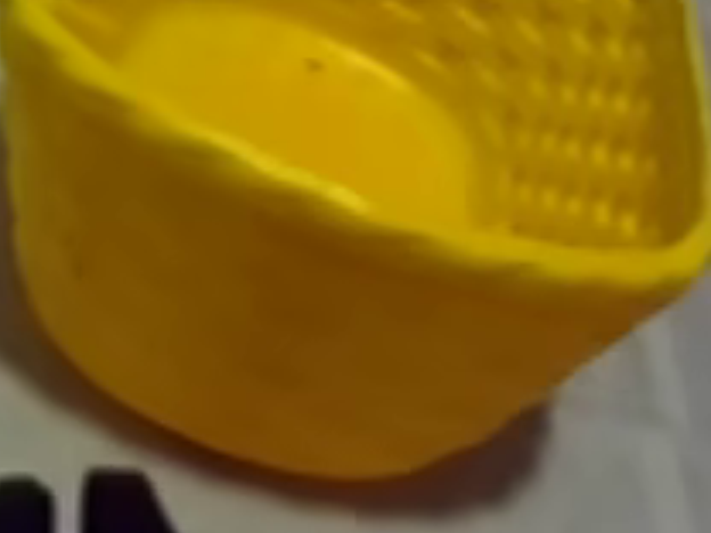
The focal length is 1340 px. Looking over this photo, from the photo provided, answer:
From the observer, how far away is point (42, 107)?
275mm

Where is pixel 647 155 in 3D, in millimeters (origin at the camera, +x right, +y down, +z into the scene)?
(82, -30, 366)

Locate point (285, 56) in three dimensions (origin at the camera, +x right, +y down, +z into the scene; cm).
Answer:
(-2.4, -7.3, 45.8)

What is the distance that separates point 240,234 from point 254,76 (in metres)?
0.183

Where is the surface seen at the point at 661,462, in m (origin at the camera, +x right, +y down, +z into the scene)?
(0.096, 0.060, 0.402)

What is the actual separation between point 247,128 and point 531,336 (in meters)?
0.164

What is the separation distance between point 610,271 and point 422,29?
0.665ft

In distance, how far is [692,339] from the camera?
1.476ft

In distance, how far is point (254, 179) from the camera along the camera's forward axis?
10.22 inches

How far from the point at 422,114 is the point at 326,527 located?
175mm

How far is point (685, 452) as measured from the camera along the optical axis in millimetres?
410

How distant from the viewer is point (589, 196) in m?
0.387

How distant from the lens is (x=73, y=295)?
1.020 feet

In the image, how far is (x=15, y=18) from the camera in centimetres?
26.8

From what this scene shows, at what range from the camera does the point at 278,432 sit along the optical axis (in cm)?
32.0

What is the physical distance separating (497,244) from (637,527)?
0.147 meters

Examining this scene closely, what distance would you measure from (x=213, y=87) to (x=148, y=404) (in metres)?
0.143

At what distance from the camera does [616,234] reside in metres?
0.359
